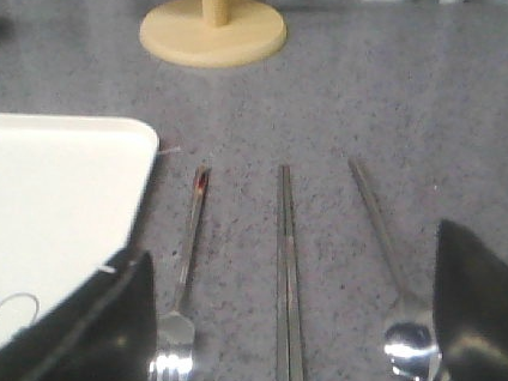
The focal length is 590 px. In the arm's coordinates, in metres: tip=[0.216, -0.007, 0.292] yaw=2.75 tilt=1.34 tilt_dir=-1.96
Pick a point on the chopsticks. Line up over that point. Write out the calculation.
Chopsticks: at (288, 295)
Spot straight below the gripper: below the image
Offset right in the image ≈ -0.009 m
Offset up in the image ≈ 0.147 m
Image right, in the arm's axes = (cos(yaw), sin(yaw)) = (cos(2.75), sin(2.75)) = (-0.924, 0.382)
Image up, in the arm's axes = (-sin(yaw), cos(yaw)) = (-0.382, -0.924)
Move = offset right × image right + offset up × image up = -0.009 × (-0.924, 0.382) + 0.147 × (-0.382, -0.924) = (-0.048, -0.139) m
Target = tip + move = (0.216, -0.007) + (-0.048, -0.139) = (0.168, -0.146) m
Distance to move = √((-0.048)² + (-0.139)²) = 0.147 m
Lined up already (within 0.02 m)? 0.147 ≥ 0.02, so no
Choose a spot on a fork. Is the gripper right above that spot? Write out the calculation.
Fork: at (176, 334)
Spot straight below the gripper: below the image
Offset right in the image ≈ -0.066 m
Offset up in the image ≈ 0.116 m
Image right, in the arm's axes = (cos(yaw), sin(yaw)) = (cos(2.75), sin(2.75)) = (-0.924, 0.382)
Image up, in the arm's axes = (-sin(yaw), cos(yaw)) = (-0.382, -0.924)
Move = offset right × image right + offset up × image up = -0.066 × (-0.924, 0.382) + 0.116 × (-0.382, -0.924) = (0.017, -0.132) m
Target = tip + move = (0.216, -0.007) + (0.017, -0.132) = (0.233, -0.139) m
Distance to move = √(0.017² + (-0.132)²) = 0.133 m
Lined up (within 0.02 m)? 0.133 ≥ 0.02, so no
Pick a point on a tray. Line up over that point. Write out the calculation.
Tray: at (16, 198)
Spot straight below the gripper: below the image
Offset right in the image ≈ -0.189 m
Offset up in the image ≈ 0.220 m
Image right, in the arm's axes = (cos(yaw), sin(yaw)) = (cos(2.75), sin(2.75)) = (-0.924, 0.382)
Image up, in the arm's axes = (-sin(yaw), cos(yaw)) = (-0.382, -0.924)
Move = offset right × image right + offset up × image up = -0.189 × (-0.924, 0.382) + 0.220 × (-0.382, -0.924) = (0.091, -0.275) m
Target = tip + move = (0.216, -0.007) + (0.091, -0.275) = (0.307, -0.282) m
Distance to move = √(0.091² + (-0.275)²) = 0.290 m
Lined up already (within 0.02 m)? 0.290 ≥ 0.02, so no
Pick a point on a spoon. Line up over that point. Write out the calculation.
Spoon: at (392, 270)
Spot straight below the gripper: below the image
Offset right in the image ≈ 0.054 m
Offset up in the image ≈ 0.166 m
Image right, in the arm's axes = (cos(yaw), sin(yaw)) = (cos(2.75), sin(2.75)) = (-0.924, 0.382)
Image up, in the arm's axes = (-sin(yaw), cos(yaw)) = (-0.382, -0.924)
Move = offset right × image right + offset up × image up = 0.054 × (-0.924, 0.382) + 0.166 × (-0.382, -0.924) = (-0.113, -0.133) m
Target = tip + move = (0.216, -0.007) + (-0.113, -0.133) = (0.103, -0.140) m
Distance to move = √((-0.113)² + (-0.133)²) = 0.175 m
Lined up already (within 0.02 m)? 0.175 ≥ 0.02, so no
